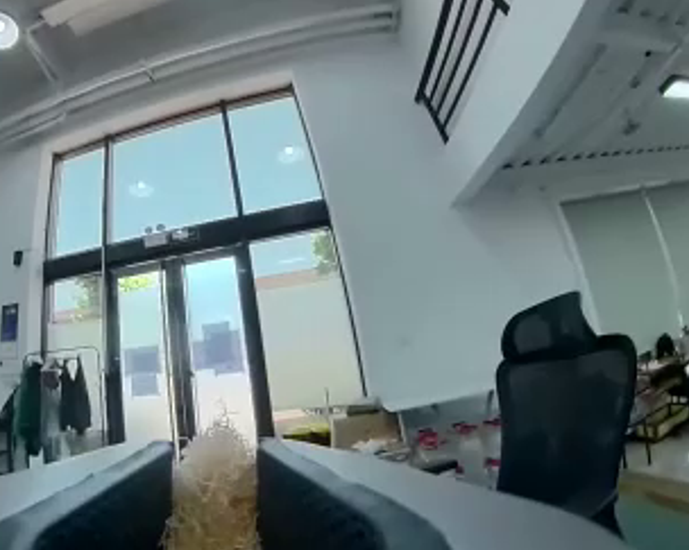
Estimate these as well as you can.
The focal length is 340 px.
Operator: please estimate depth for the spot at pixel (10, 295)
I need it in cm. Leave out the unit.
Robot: 263.7
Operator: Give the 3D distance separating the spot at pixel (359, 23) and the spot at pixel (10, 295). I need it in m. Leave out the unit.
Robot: 5.263
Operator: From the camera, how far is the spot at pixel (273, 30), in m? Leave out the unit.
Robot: 3.379
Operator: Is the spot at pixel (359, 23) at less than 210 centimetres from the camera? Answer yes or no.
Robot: no
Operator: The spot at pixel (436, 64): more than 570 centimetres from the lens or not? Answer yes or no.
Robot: no
